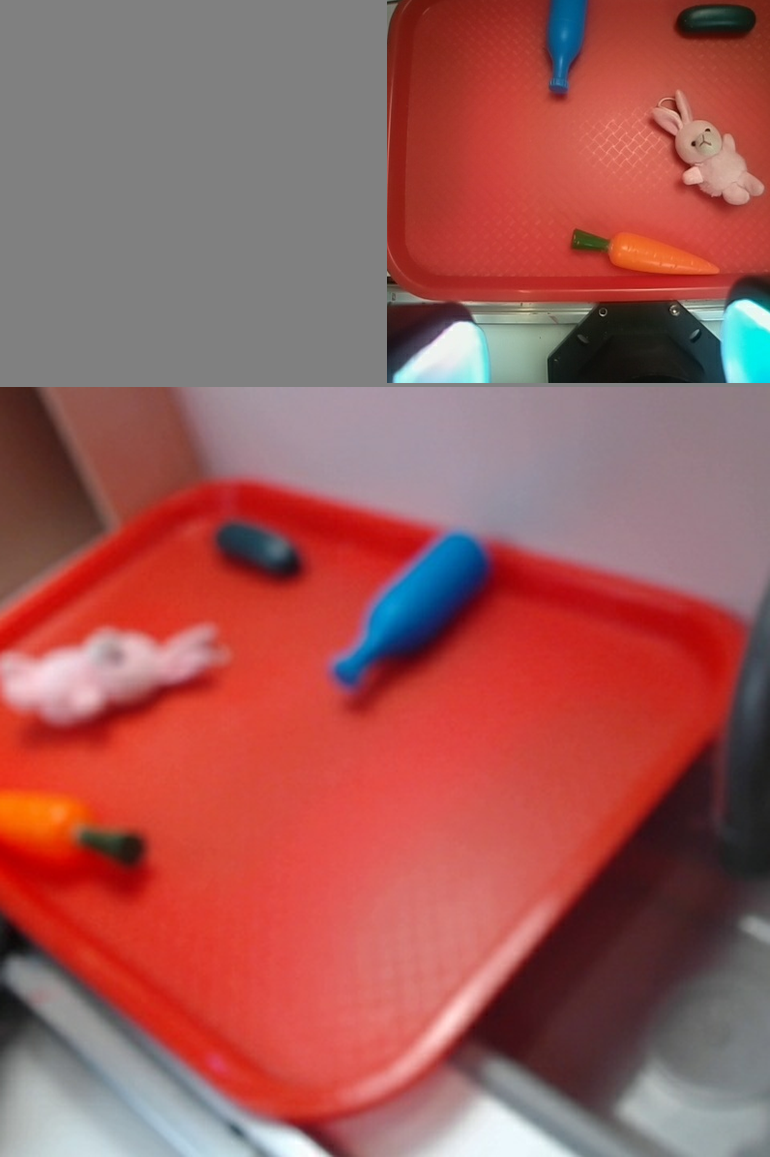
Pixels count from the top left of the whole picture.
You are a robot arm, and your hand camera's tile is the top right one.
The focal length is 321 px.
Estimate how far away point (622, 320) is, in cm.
26.7
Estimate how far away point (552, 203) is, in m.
0.292
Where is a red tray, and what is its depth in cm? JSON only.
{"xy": [602, 153], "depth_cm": 29.5}
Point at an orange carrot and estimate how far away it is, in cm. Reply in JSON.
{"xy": [647, 252], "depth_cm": 27.0}
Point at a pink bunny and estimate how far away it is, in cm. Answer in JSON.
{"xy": [708, 149], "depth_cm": 27.2}
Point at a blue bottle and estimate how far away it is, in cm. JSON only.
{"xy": [566, 23], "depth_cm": 27.8}
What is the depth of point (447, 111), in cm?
29.8
